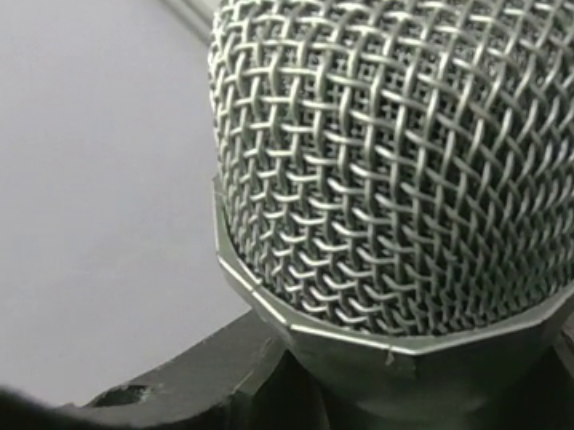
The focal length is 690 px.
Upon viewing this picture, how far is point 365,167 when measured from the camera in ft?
0.218

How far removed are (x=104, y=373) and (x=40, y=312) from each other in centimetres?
9.3

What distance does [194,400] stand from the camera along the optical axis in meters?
0.077

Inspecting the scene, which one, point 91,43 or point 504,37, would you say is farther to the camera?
point 91,43

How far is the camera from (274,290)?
0.080m

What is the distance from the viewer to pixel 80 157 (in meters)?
0.839

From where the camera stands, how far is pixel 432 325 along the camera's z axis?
72mm

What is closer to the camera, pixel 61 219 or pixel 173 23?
pixel 61 219

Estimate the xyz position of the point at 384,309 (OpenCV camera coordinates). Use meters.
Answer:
(0.010, 0.010, 0.073)

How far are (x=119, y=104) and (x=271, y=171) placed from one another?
827 millimetres

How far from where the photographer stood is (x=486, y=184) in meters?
0.065

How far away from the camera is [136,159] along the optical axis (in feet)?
2.845

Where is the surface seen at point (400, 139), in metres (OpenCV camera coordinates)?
(0.011, -0.007, 0.064)

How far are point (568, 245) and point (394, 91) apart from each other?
2.7 centimetres

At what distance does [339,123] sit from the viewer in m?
0.066

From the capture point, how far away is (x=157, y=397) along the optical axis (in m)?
0.078

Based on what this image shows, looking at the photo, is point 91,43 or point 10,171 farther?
point 91,43

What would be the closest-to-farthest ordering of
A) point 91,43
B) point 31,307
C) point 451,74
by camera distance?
point 451,74 → point 31,307 → point 91,43

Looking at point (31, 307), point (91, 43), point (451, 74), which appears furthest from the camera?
point (91, 43)

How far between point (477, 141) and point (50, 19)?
0.861 m

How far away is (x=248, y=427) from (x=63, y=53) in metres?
0.839

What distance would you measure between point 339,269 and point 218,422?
1.9 centimetres

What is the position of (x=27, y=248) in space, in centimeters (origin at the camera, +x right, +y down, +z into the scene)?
(-26.4, 3.4, 79.8)
